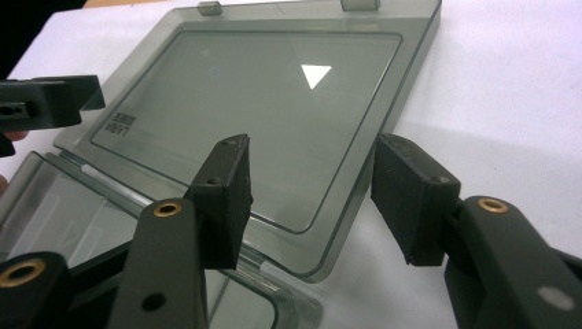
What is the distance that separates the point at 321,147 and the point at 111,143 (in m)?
0.152

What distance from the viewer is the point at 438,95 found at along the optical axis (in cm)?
12.8

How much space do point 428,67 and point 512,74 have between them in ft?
0.104

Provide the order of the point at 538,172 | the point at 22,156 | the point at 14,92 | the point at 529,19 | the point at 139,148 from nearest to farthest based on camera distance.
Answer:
the point at 538,172, the point at 529,19, the point at 14,92, the point at 139,148, the point at 22,156

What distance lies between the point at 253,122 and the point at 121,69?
0.147 m

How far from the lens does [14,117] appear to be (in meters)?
0.150

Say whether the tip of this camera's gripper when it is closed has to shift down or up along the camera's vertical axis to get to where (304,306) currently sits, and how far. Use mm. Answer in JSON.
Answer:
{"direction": "down", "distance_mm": 50}

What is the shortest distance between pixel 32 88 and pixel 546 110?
22.6cm

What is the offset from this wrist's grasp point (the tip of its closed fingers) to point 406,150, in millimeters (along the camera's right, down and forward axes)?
(25, -11, -26)

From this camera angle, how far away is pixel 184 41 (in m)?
0.232

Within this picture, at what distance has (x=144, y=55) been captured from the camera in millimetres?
241

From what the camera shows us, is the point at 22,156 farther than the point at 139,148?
Yes

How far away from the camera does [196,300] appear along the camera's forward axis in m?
0.046

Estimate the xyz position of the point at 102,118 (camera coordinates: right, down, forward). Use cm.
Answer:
(-14.1, -3.4, 22.3)

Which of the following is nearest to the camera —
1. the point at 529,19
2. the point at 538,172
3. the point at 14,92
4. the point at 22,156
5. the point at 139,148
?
the point at 538,172

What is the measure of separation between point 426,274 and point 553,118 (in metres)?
0.072

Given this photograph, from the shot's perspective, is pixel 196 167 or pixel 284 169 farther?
pixel 196 167

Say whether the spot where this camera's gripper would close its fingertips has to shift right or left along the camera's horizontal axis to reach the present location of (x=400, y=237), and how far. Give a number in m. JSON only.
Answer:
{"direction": "right", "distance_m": 0.022}

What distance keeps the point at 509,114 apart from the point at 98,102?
0.242 meters

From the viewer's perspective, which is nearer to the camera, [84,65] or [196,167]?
[196,167]

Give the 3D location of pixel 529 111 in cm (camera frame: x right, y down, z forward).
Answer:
(8.9, -2.0, 11.0)

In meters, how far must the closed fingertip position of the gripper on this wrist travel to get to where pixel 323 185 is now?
0.023

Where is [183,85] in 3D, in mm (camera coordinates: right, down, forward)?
(-75, -55, 208)

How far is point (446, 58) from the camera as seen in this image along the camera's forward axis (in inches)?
5.24

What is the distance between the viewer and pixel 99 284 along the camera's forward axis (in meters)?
0.061

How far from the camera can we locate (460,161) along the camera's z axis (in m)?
0.114

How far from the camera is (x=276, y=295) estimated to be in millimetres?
83
